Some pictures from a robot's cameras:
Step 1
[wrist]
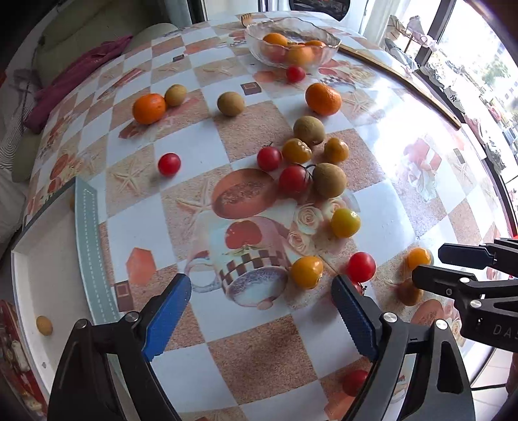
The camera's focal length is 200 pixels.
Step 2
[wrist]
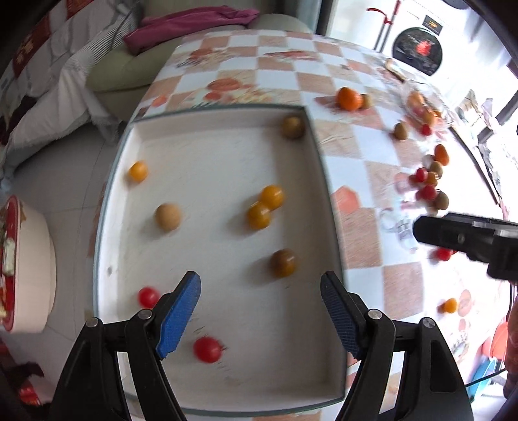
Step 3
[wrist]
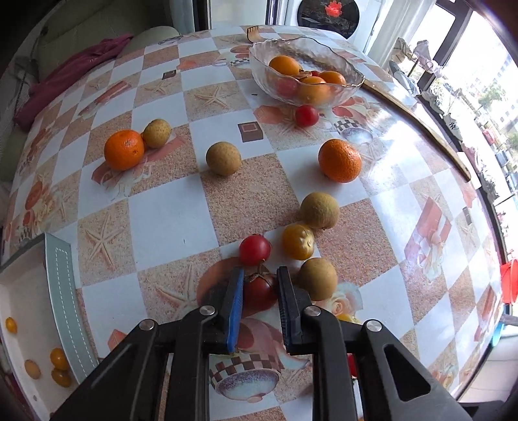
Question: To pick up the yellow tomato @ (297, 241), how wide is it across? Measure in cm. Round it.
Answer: It measures about 2 cm.

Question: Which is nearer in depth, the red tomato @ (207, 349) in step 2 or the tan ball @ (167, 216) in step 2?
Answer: The red tomato, by the look of it.

